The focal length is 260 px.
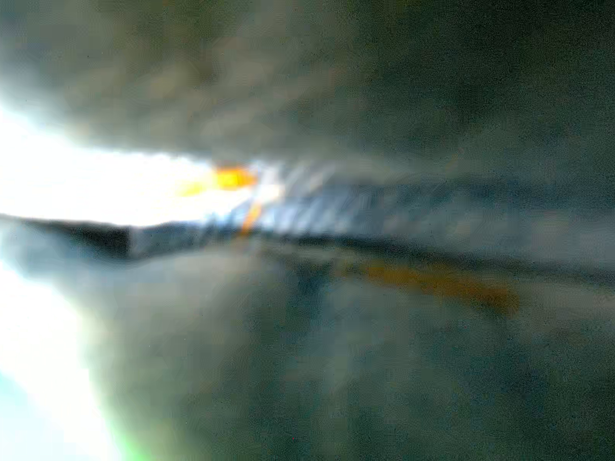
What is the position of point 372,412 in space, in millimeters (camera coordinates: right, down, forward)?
(9, 25, 40)

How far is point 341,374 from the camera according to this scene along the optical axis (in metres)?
0.04

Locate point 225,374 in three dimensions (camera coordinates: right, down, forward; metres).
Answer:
(-0.015, 0.024, 0.045)

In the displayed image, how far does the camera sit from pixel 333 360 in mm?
44

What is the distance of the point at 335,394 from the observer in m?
0.04

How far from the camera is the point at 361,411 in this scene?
4.0 centimetres

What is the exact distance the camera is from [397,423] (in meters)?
0.04

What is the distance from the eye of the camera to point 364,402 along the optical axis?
0.04 meters

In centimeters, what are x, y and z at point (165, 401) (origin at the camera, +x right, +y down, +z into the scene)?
(-3.1, 3.4, 5.3)

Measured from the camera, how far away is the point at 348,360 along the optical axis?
0.144 feet

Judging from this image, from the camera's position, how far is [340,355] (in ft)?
0.15

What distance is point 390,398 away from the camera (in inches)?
1.59
